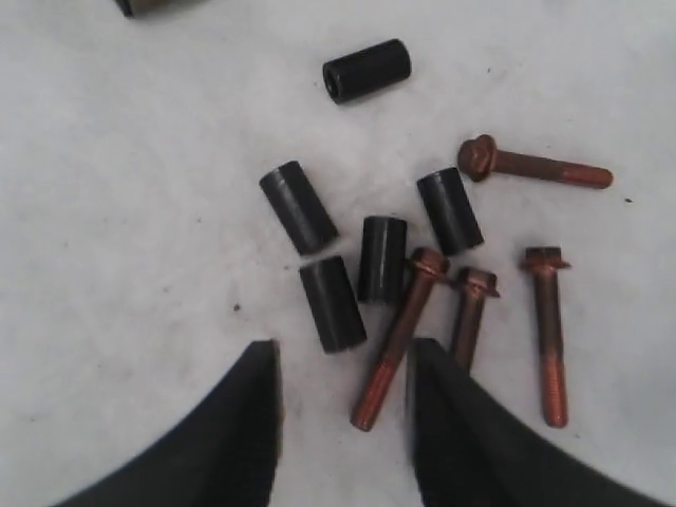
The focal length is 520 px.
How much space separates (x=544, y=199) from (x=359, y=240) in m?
0.08

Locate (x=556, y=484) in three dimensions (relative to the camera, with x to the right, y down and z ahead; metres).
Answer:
(0.027, 0.031, 0.065)

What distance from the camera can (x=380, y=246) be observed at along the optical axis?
0.590ft

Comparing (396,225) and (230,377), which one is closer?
(230,377)

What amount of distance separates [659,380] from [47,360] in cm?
22.8

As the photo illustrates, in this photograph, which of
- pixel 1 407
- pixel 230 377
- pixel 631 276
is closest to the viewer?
pixel 230 377

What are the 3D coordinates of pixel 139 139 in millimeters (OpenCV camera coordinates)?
(-68, -31, 180)

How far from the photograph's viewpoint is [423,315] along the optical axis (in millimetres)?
195

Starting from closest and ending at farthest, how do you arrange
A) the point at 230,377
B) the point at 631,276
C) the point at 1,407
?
the point at 230,377
the point at 1,407
the point at 631,276

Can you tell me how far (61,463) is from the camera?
6.36 inches

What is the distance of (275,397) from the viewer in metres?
0.10

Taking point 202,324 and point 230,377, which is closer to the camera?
point 230,377

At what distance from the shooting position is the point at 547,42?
8.93 inches

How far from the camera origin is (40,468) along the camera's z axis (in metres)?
0.16

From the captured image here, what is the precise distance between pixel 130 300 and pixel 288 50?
10.7 cm

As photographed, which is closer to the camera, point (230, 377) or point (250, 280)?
point (230, 377)

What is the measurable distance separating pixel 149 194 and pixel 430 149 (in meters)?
0.11

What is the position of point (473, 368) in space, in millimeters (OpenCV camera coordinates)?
(51, 51, 196)

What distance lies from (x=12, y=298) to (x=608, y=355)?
0.22m

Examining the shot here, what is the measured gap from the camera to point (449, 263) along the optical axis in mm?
188

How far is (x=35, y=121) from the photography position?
173 mm

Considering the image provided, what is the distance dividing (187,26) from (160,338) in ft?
0.36

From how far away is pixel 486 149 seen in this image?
196 millimetres
